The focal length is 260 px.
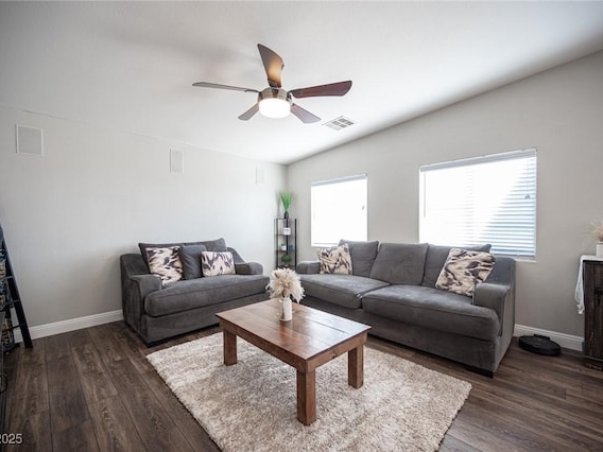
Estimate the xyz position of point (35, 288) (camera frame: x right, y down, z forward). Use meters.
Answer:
(-2.92, 0.68, 2.92)

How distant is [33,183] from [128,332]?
6.39 feet

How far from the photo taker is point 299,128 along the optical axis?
145 inches

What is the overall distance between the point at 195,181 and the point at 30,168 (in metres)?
1.82

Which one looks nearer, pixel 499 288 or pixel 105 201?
pixel 499 288

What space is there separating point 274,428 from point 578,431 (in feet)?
5.88

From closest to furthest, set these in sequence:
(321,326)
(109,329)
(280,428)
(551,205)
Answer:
(280,428) < (321,326) < (551,205) < (109,329)

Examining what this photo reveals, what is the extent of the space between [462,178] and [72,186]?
467 cm

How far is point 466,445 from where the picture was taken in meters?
1.48

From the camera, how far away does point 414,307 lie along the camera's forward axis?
95.9 inches

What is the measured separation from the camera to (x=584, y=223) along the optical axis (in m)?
2.45

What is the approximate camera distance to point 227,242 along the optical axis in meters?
4.58

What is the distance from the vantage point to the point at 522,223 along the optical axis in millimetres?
2811

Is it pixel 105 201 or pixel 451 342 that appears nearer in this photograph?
pixel 451 342

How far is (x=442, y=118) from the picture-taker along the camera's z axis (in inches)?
131

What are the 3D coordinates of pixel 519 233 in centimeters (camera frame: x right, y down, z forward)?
(234, 9, 283)

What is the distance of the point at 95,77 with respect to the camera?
92.5 inches

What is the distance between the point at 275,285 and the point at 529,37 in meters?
2.86

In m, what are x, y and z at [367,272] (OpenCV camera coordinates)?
(0.91, 0.64, 3.64)

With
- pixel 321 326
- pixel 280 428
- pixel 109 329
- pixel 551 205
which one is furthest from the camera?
pixel 109 329

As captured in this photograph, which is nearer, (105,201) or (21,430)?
(21,430)

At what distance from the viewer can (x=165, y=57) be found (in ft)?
7.02

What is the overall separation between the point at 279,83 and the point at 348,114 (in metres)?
1.51
